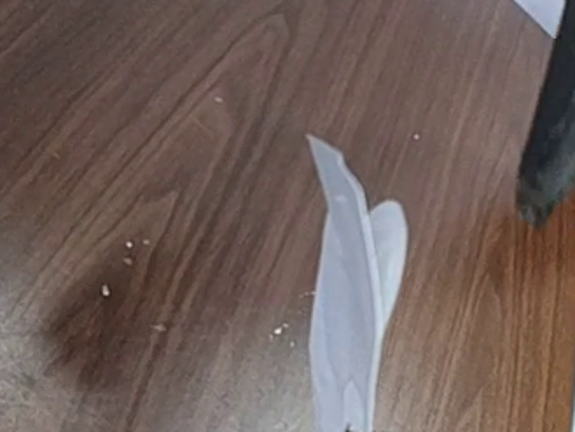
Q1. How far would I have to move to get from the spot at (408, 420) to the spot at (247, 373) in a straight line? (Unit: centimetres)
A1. 8.5 centimetres

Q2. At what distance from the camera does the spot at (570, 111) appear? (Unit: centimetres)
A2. 8.3 centimetres

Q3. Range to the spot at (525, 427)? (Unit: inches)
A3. 11.9 inches

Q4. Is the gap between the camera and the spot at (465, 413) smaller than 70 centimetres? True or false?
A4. True

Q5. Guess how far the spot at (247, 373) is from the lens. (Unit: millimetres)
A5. 236 millimetres

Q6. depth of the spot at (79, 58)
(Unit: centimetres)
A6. 25.1 centimetres

